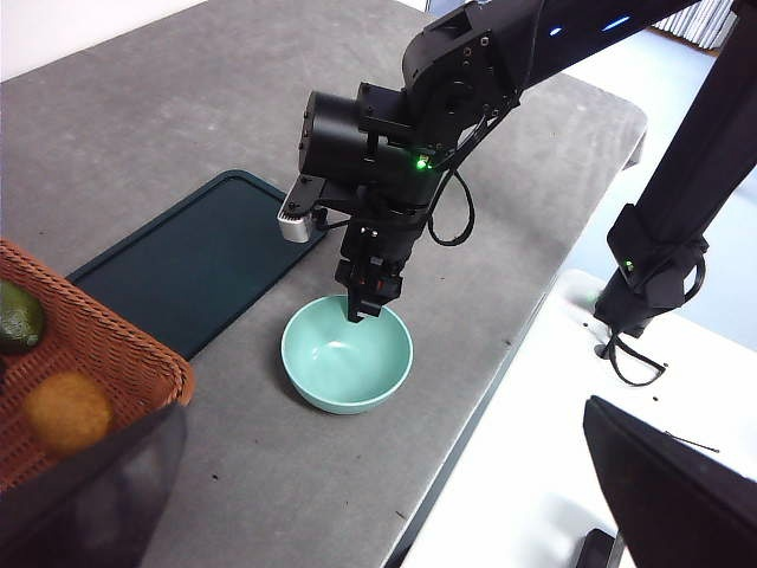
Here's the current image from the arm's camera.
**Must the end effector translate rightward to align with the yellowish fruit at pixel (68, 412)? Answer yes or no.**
No.

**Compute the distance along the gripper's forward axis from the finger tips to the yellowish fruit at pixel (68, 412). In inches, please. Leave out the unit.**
9.9

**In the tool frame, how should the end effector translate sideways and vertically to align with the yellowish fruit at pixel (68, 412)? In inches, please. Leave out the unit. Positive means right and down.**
-9.8, 6.6

